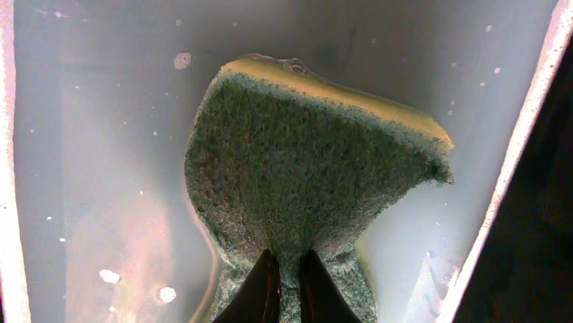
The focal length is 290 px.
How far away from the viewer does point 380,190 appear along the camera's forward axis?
88 mm

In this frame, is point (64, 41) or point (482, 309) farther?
point (482, 309)

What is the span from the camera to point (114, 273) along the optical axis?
0.114 metres

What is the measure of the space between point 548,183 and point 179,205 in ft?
0.441

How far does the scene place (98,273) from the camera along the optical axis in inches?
4.50

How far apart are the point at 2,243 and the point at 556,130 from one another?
0.204 metres

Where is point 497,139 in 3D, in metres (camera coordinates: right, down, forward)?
(0.073, -0.008, 0.101)

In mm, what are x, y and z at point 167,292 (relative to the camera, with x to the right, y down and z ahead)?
(-49, 53, 117)

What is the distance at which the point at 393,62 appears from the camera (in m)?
0.093

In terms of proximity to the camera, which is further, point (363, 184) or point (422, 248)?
point (422, 248)

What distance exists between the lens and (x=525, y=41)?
91mm

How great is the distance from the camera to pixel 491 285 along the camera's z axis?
0.117 metres

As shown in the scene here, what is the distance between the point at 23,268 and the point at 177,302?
0.199ft

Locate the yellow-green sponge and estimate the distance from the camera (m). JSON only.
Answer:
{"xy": [304, 170], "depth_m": 0.085}

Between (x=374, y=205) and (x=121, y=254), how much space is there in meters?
0.097

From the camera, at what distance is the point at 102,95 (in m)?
0.095

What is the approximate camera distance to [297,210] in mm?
88
